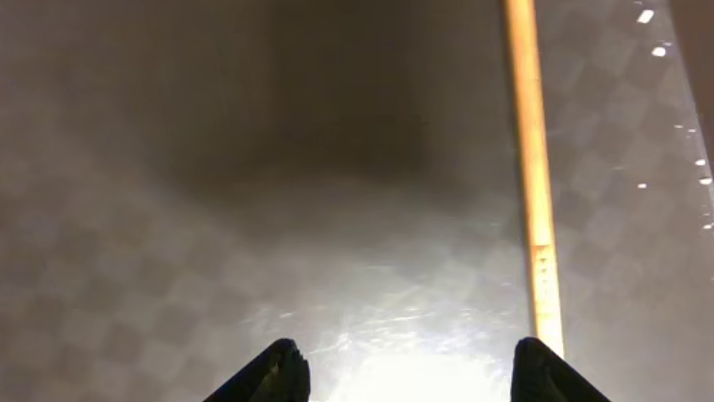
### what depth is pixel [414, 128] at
0.143 m.

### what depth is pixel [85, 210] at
0.150 m.

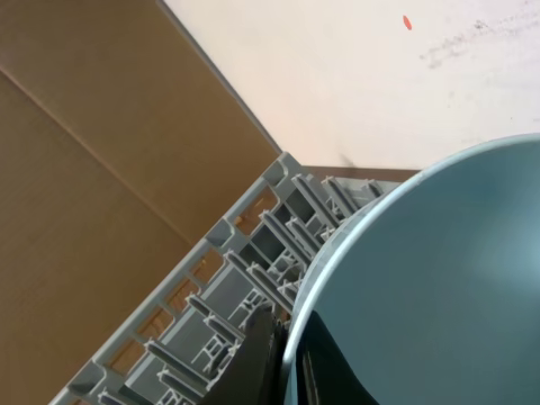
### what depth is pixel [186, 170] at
0.555 m.

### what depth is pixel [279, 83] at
0.480 m.

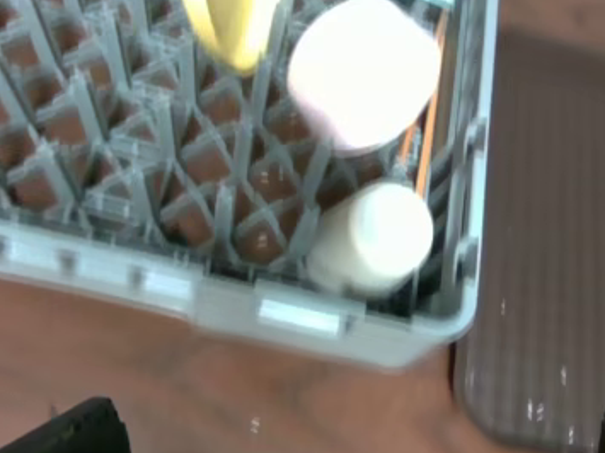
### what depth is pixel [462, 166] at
0.397 m.

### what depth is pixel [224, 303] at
0.344 m.

